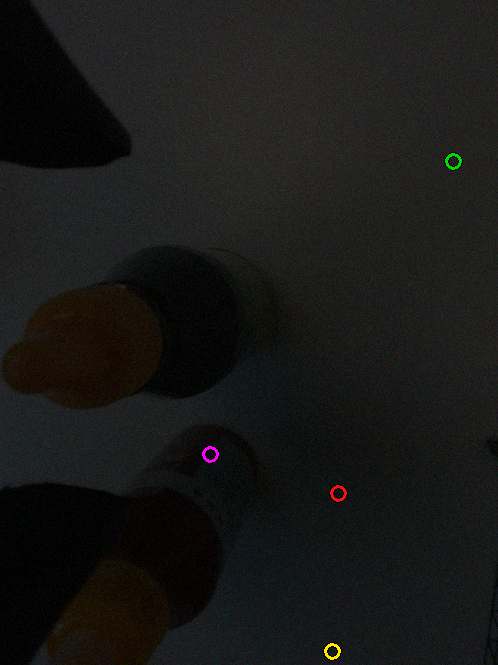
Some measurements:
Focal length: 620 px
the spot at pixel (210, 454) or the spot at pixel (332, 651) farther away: the spot at pixel (332, 651)
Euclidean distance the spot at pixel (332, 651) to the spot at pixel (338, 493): 8.0 centimetres
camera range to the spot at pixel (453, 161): 28.1 centimetres
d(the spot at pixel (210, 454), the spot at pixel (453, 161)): 17.0 centimetres
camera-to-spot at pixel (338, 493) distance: 30.7 centimetres
